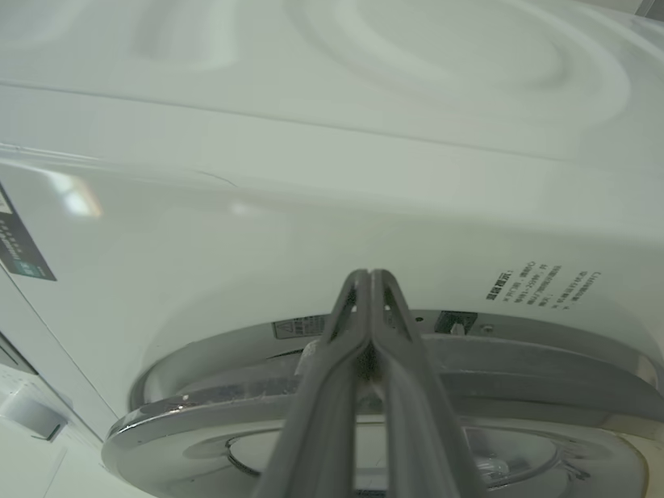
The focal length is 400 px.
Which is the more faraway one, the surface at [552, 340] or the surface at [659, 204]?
the surface at [552, 340]
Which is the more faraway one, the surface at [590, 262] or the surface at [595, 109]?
the surface at [595, 109]
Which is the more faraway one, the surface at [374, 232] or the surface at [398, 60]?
the surface at [398, 60]
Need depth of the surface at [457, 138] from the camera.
0.16 metres
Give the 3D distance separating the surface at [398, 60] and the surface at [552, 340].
0.16 metres
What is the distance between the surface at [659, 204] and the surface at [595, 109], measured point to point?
0.06 metres
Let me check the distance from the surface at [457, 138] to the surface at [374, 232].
0.05 metres
